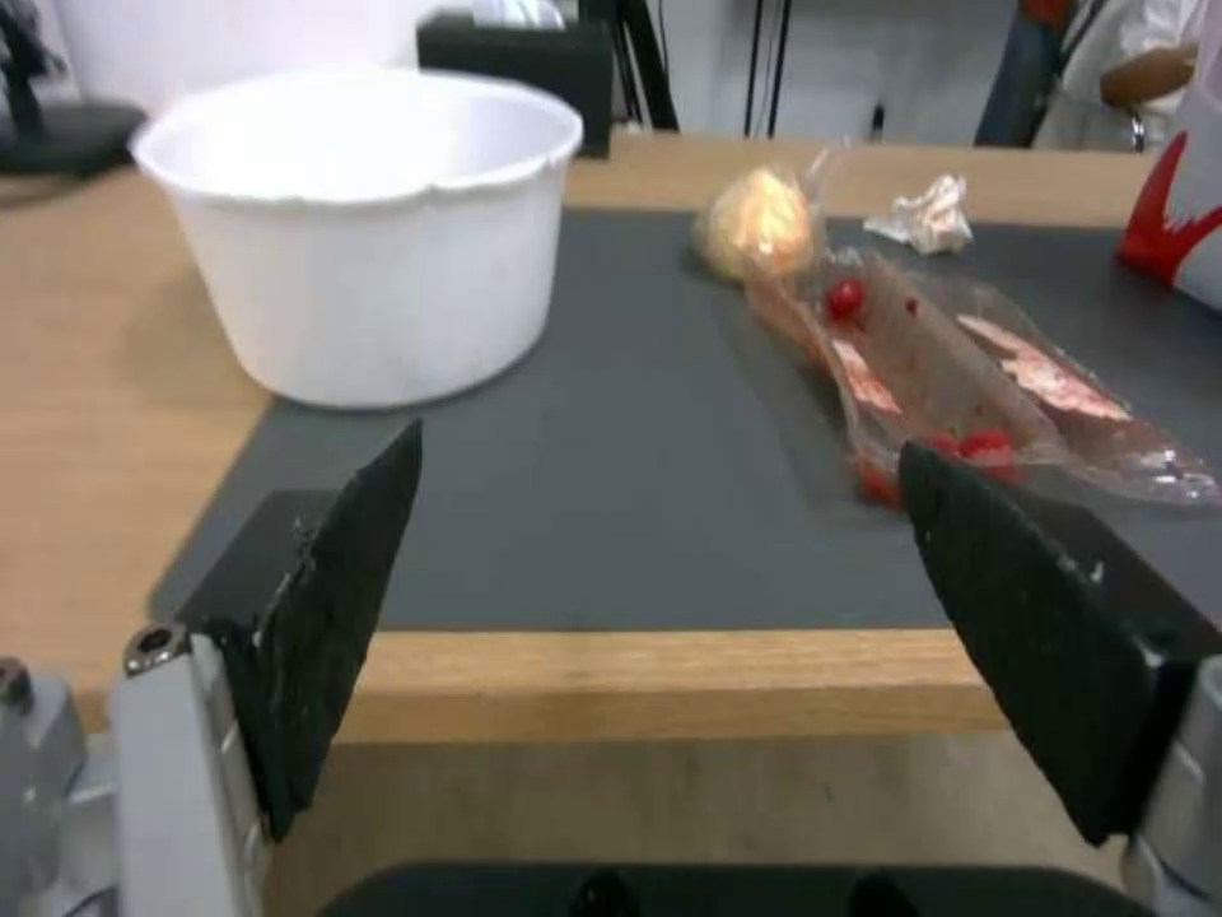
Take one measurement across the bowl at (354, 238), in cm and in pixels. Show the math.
Physical span ~ 18.0 cm
Endpoints: (185, 238), (558, 238)
Span in the image = 558 - 185 = 373 px
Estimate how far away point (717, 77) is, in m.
2.865
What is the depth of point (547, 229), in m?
0.338
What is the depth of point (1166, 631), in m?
0.072
